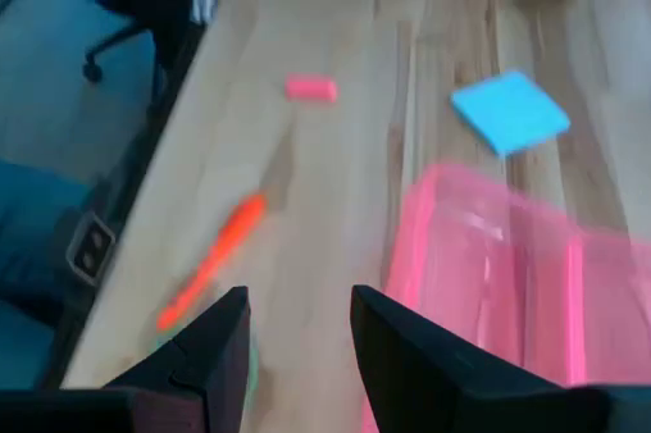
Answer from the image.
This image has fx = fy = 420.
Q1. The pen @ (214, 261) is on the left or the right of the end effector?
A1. Left

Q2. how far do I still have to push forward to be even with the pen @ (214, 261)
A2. About 20.9 centimeters

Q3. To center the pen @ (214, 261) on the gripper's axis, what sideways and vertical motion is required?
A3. 5.1 centimeters to the left, 8.5 centimeters down

